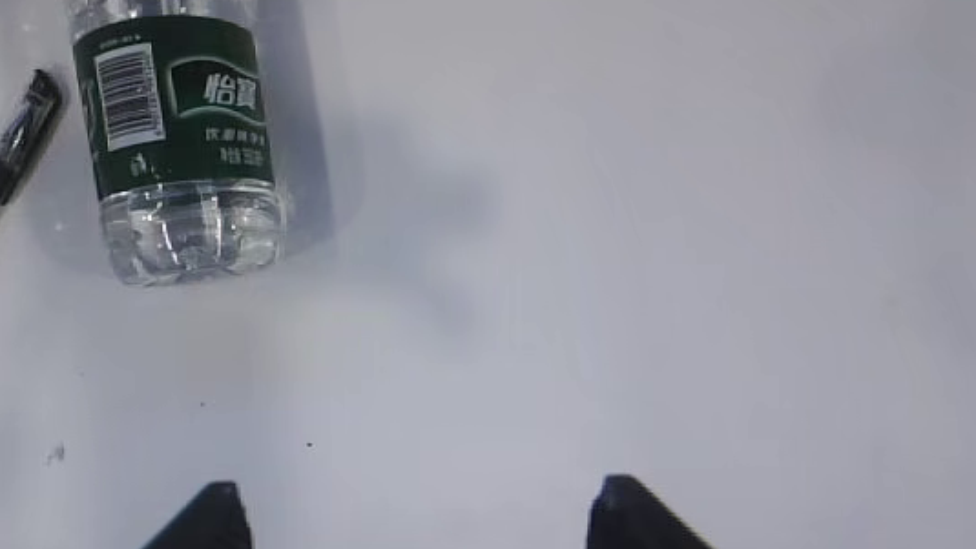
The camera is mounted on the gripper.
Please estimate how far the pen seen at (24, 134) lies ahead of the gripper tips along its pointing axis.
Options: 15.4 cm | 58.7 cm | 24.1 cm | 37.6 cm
24.1 cm
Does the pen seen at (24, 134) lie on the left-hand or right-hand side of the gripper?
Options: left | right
left
